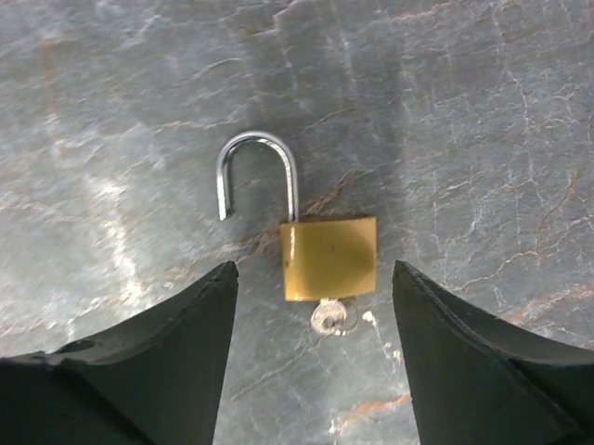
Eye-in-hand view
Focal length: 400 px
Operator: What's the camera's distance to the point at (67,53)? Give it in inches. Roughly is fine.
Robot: 5 in
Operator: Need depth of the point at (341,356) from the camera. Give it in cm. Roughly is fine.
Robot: 18 cm
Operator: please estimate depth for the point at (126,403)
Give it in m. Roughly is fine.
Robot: 0.07 m
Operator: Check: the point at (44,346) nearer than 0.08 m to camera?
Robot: no
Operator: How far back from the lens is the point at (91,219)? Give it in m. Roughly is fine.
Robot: 0.15 m
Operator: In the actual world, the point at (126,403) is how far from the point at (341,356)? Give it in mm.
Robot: 127 mm
